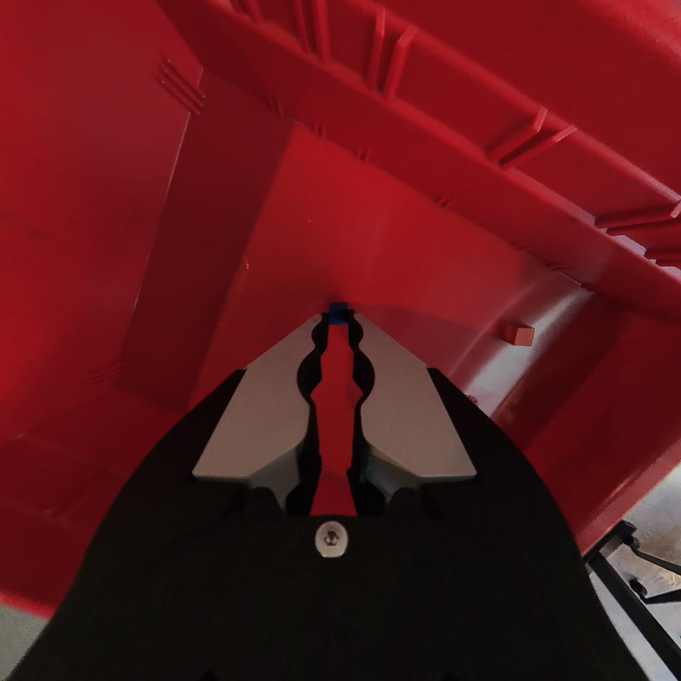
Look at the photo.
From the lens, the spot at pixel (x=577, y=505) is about 154 mm away.
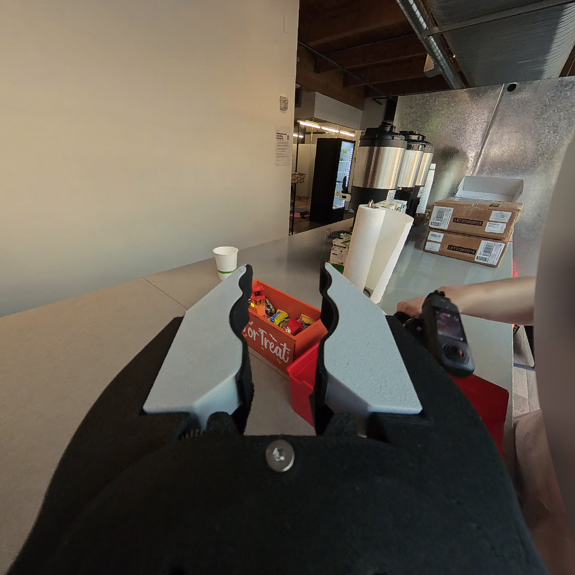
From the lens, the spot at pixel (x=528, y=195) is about 1733 mm away.
